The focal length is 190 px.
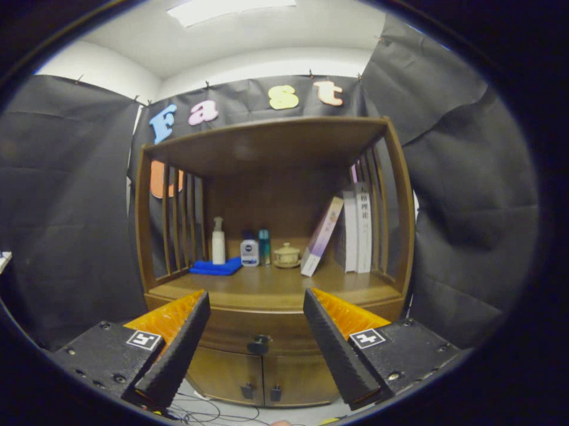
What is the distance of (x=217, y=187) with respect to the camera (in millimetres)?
683

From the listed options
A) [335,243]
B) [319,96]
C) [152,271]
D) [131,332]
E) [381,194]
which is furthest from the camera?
[319,96]

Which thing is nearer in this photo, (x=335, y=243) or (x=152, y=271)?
(x=152, y=271)

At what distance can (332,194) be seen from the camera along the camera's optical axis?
0.64 meters

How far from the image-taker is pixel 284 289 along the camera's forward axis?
403mm

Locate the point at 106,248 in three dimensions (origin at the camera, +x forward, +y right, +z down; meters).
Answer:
(0.740, -1.051, 0.249)

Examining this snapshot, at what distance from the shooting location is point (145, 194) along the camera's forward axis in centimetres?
36.0

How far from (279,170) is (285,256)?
13.18 inches

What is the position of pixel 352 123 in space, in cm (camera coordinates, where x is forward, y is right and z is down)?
(32.3, 14.1, -20.2)

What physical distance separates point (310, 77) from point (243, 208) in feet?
4.09

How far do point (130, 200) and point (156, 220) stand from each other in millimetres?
284

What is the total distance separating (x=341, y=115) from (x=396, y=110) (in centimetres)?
36.9

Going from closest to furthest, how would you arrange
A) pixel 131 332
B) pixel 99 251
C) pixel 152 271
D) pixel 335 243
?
pixel 131 332 < pixel 152 271 < pixel 335 243 < pixel 99 251

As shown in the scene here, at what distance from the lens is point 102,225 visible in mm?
742

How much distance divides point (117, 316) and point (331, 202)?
1.40 metres

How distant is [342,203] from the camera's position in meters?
0.47

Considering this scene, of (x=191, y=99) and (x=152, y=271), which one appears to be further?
(x=191, y=99)

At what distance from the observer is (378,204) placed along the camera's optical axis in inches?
17.42

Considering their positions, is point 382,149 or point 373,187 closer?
point 373,187

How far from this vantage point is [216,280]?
0.46 m

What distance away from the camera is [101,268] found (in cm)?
66.7

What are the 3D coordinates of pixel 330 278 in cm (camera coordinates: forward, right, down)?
(44.9, 12.1, 18.8)

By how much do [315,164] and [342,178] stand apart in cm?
12.0
